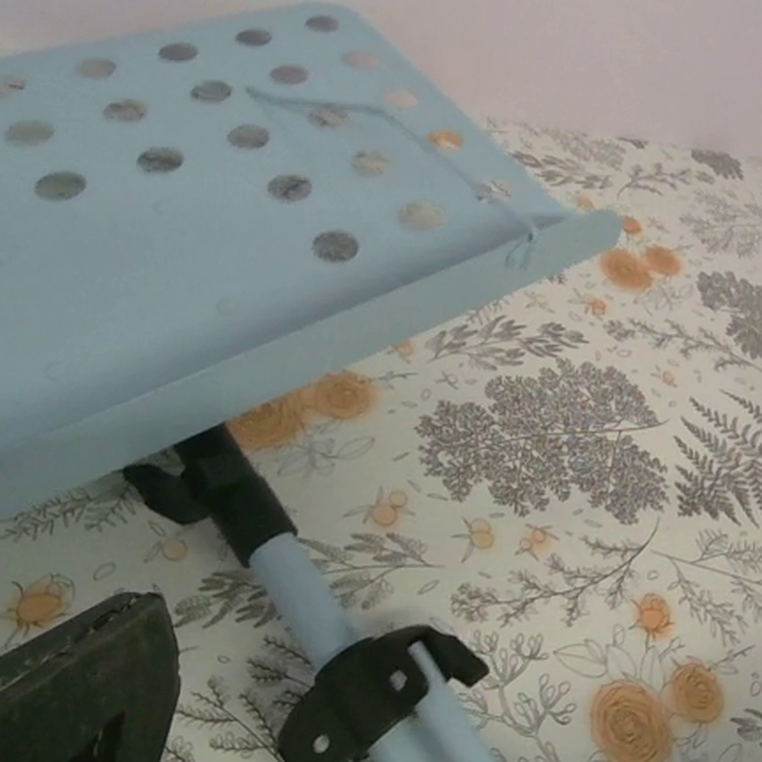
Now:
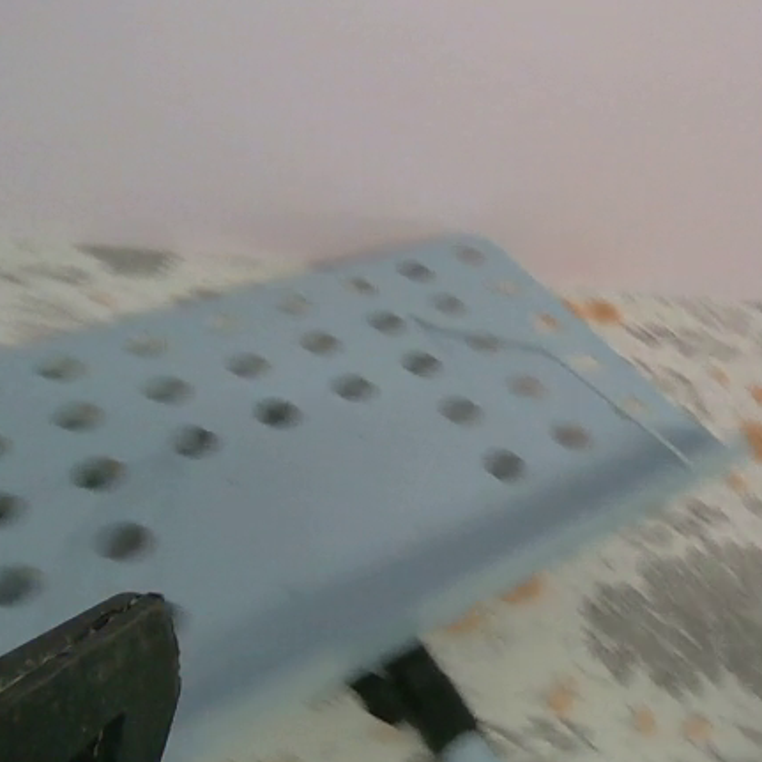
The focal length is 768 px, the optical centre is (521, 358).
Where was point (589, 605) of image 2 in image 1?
[428, 423]
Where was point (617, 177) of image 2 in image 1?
out of view
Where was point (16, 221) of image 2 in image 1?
out of view
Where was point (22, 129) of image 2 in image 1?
out of view
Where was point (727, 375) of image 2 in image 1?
[594, 203]
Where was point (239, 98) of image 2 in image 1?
out of view
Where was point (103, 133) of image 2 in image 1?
out of view
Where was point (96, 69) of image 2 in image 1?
out of view
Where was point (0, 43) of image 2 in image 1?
out of view
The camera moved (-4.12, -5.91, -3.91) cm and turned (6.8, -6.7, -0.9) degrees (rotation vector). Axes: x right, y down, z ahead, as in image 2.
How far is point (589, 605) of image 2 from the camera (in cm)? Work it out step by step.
Match in image 1: (428, 423)
Lens distortion: small
Corrected for the turn = (428, 423) rotated by (-6.8, 6.7, 0.9) degrees = (516, 515)
Shift in y = 515 - 605 = -90 px
Pixels from centre = 515 - 358 = 157 px
Depth = (focal length * move down - pixels from centre * move ahead) / shift = (768 * (-5.91) - 157 * (-3.91)) / (-90) = (-4538.88 - (-613.87)) / (-90) = -3925.01 / (-90) = 43.6 cm
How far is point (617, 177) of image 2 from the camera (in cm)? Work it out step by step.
Match in image 1: out of view, so can't triangulate
Depth: about 56.3 cm
